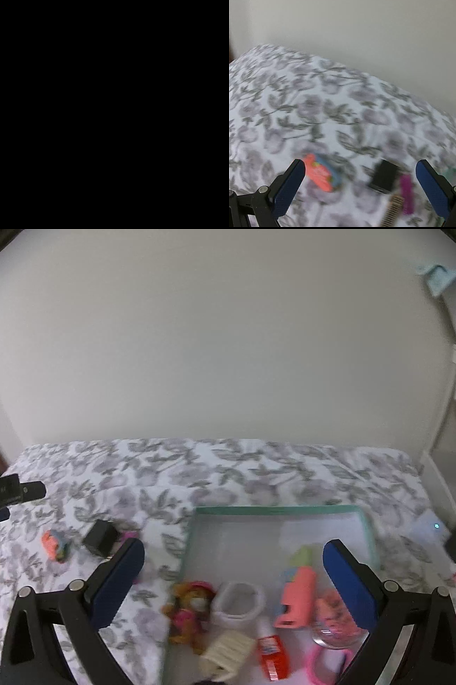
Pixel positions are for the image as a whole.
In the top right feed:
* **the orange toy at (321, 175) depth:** 20.3cm
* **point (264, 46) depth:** 50.8cm
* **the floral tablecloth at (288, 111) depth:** 29.9cm
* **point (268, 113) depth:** 29.2cm
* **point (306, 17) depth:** 37.8cm
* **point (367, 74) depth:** 39.8cm
